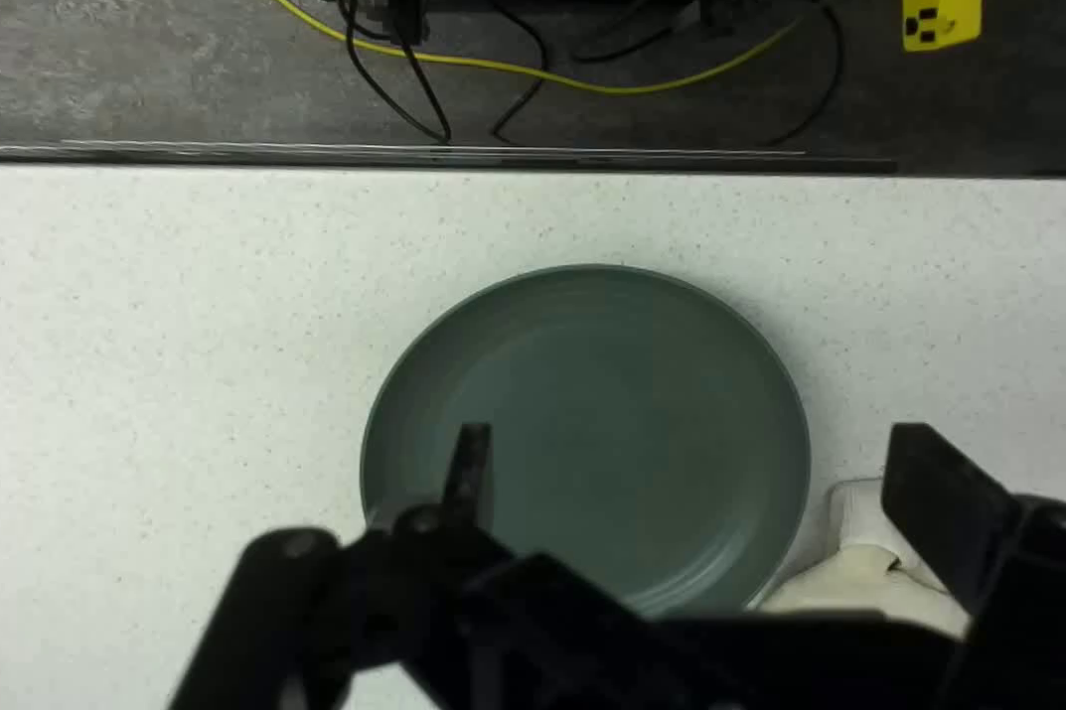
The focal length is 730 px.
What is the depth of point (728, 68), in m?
1.19
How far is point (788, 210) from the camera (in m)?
0.40
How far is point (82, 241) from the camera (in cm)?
39.6
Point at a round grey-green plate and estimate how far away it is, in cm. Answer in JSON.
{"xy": [627, 383], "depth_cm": 42.5}
